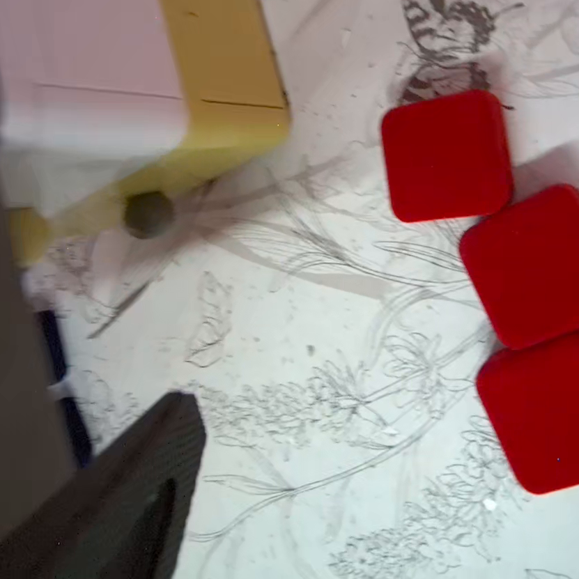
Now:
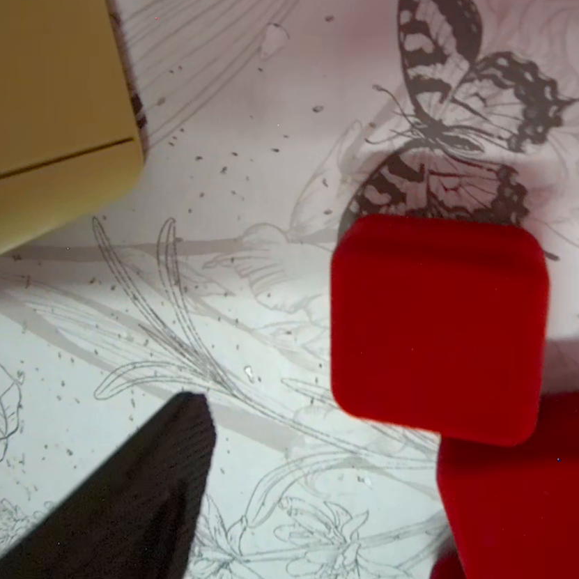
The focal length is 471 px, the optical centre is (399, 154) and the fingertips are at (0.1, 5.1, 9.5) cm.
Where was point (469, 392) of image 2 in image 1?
[465, 184]
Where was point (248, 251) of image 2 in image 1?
[345, 161]
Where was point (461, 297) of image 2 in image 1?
[448, 126]
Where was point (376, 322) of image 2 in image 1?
[407, 156]
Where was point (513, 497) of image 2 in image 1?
[505, 247]
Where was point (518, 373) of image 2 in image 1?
[491, 167]
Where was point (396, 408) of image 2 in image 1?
[427, 208]
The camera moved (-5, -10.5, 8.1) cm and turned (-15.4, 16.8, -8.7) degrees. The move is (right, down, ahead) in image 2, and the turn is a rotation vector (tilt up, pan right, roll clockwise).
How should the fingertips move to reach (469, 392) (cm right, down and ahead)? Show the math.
In image 1: (465, 184)
Lens distortion: small
Without the rotation = (465, 184) rotated by (15.4, -16.8, 8.7) degrees = (330, 55)
Shift in y = 55 - 392 = -337 px
Pixels from centre = 55 - 154 = -99 px
Depth = (focal length · move down - pixels from centre · move ahead) / shift = (471 · (-10.5) - (-99) · 8.1) / (-337) = (-4945.5 - (-801.9)) / (-337) = -4143.6 / (-337) = 12.3 cm
Right of the camera ≈ 1.8 cm
Down from the camera ≈ 5.8 cm
From the fingertips = (right, down, depth) - fingertips = (1.8, 5.8, 12.3) - (0.1, 5.1, 9.5) = (1.7, 0.7, 2.8) cm
If I closed now, would that point be between the fingertips? no
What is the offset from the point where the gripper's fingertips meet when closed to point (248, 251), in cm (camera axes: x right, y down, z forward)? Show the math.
In image 1: (345, 161)
Lens distortion: small
Without the rotation = (345, 161) rotated by (15.4, -16.8, 8.7) degrees = (200, 5)
Shift in y = 5 - 251 = -246 px
Pixels from centre = 5 - 154 = -149 px
Depth = (focal length · move down - pixels from centre · move ahead) / shift = (471 · (-10.5) - (-149) · 8.1) / (-246) = (-4945.5 - (-1206.9)) / (-246) = -3738.6 / (-246) = 15.2 cm
Right of the camera ≈ -4.9 cm
Down from the camera ≈ 2.9 cm
From the fingertips = (right, down, depth) - fingertips = (-4.9, 2.9, 15.2) - (0.1, 5.1, 9.5) = (-5.0, -2.2, 5.7) cm
If I closed now, would that point be between the fingertips? no
